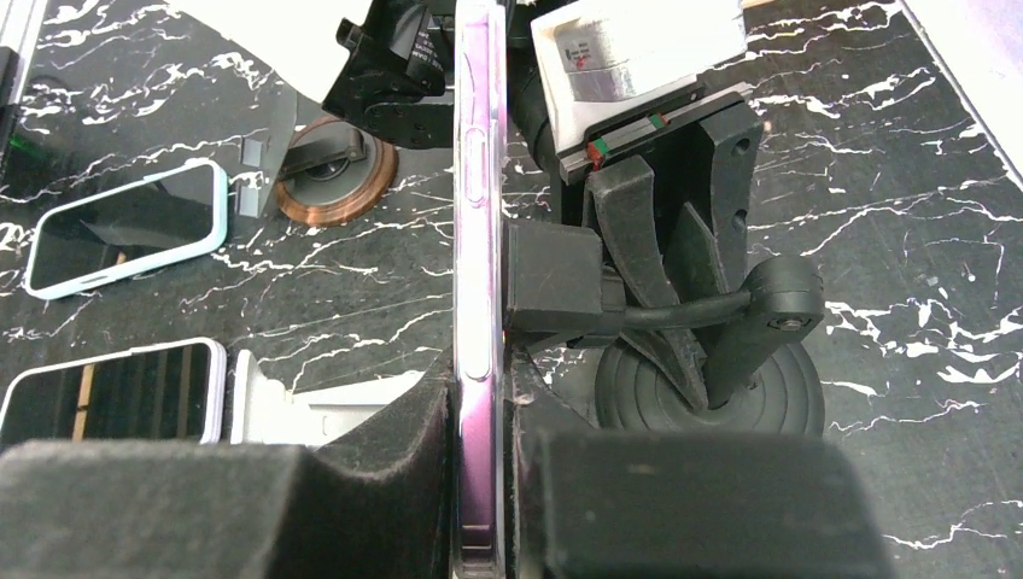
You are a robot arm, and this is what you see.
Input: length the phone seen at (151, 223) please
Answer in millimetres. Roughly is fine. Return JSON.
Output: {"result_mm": 158}
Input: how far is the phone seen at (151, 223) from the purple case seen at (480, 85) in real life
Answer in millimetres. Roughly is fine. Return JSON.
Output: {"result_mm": 355}
